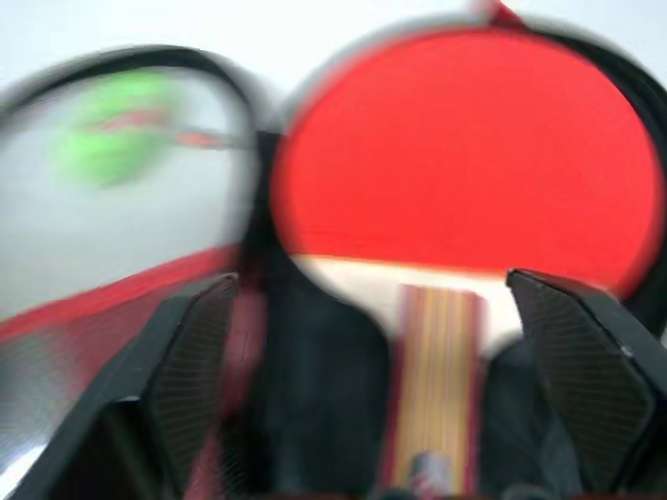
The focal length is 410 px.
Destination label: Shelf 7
How far is the surface at (649, 334) from where the picture was taken? Don't use digits.
Answer: seven centimetres
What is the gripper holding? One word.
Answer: Nothing
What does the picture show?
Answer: A blurry close-up shows a red table tennis paddle with a striped handle and black-edged fabric around it, seen between two dark gripper fingers.
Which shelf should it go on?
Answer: Shelf 7
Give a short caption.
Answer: Red paddle below an open gripper
What's the depth to the handle located at (437, 354)? Don't use digits.
Answer: fifteen centimetres
